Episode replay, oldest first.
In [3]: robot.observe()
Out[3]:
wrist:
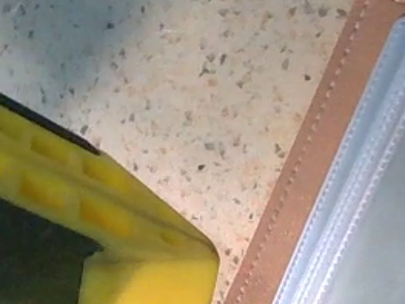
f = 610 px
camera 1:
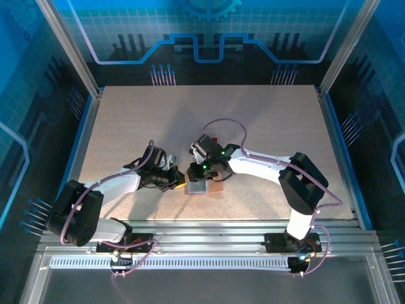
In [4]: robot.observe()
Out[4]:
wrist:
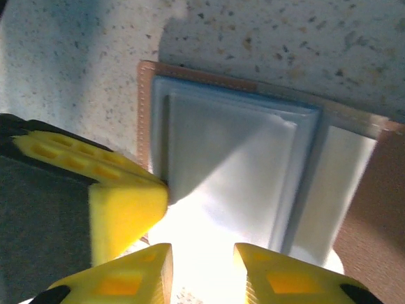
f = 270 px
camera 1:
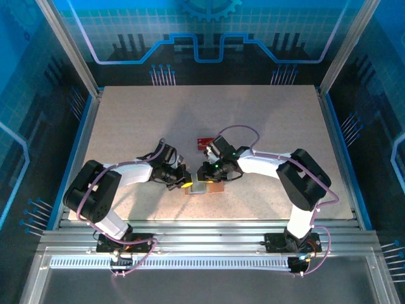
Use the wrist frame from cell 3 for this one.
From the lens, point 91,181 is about 11.8 centimetres away.
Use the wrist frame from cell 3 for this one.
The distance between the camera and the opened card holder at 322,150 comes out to 14.6 centimetres.
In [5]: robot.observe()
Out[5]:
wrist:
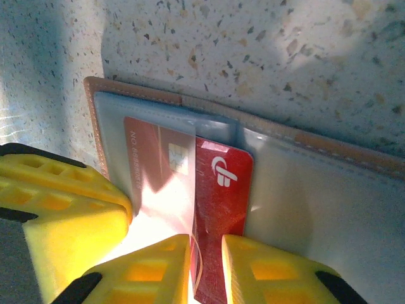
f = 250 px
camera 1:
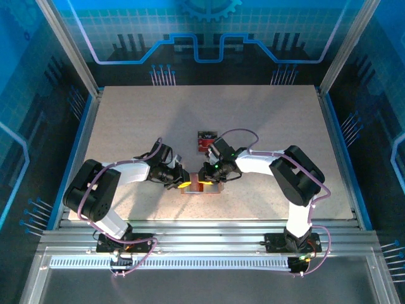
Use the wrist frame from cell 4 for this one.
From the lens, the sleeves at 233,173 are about 9.9 centimetres away.
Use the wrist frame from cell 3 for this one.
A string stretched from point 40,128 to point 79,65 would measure 7.6 centimetres.
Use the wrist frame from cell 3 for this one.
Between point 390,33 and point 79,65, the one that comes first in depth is point 390,33.
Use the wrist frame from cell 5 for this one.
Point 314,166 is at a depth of 6.2 centimetres.
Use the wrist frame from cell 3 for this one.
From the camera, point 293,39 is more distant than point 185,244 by 4.0 centimetres.
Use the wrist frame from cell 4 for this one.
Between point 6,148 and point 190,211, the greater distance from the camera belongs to point 190,211.
